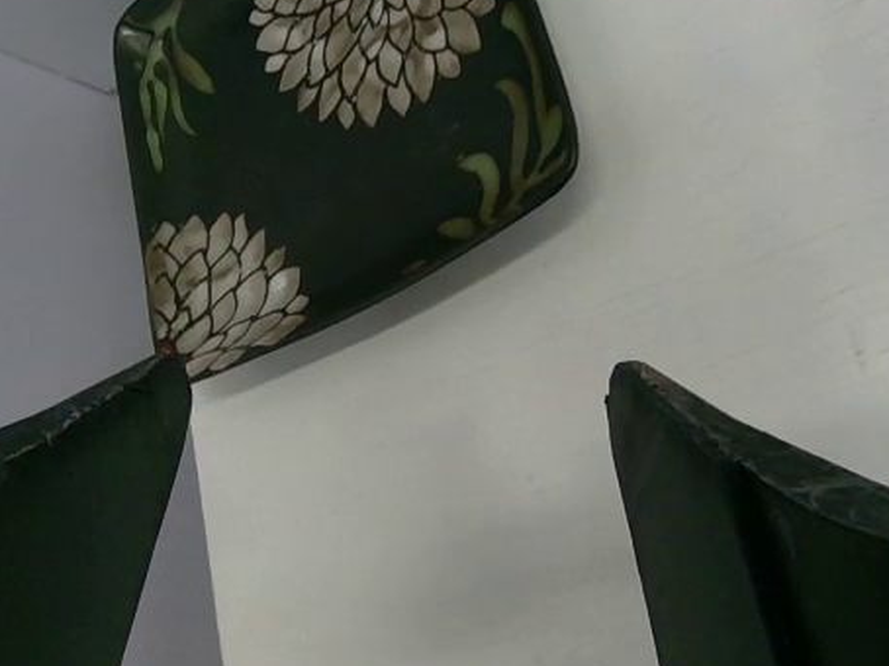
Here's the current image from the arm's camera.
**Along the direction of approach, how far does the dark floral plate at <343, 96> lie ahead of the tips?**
16.9 centimeters

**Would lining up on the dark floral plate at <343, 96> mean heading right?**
no

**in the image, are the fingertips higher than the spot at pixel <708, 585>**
yes

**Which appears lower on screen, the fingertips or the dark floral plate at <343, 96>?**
the fingertips

